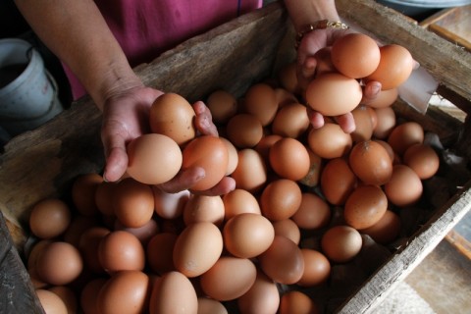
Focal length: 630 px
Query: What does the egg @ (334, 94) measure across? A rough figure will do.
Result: ~4 cm
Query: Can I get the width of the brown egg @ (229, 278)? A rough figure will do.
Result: ~4 cm
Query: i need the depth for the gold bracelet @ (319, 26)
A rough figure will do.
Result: ~69 cm
